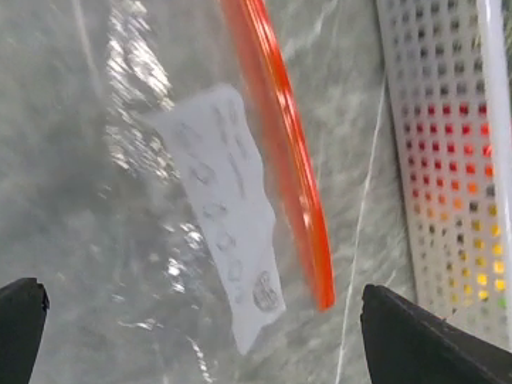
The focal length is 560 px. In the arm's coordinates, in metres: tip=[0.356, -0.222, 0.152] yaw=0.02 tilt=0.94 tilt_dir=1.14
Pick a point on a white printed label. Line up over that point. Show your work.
White printed label: at (204, 132)
Where the gripper would land: (69, 247)
Gap right in the image ≈ 0.061 m
Gap up in the image ≈ 0.056 m
Image right, in the arm's axes = (cos(yaw), sin(yaw)) = (cos(0.02), sin(0.02)) = (1.000, 0.020)
Image up, in the arm's axes = (-sin(yaw), cos(yaw)) = (-0.020, 1.000)
Move = gap right × image right + gap up × image up = 0.061 × (1.000, 0.020) + 0.056 × (-0.020, 1.000) = (0.060, 0.057) m
Target = tip + move = (0.356, -0.222) + (0.060, 0.057) = (0.416, -0.165) m
Length of the move = √(0.060² + 0.057²) = 0.083 m
Lined up already (within 0.02 m)? 0.083 ≥ 0.02, so no
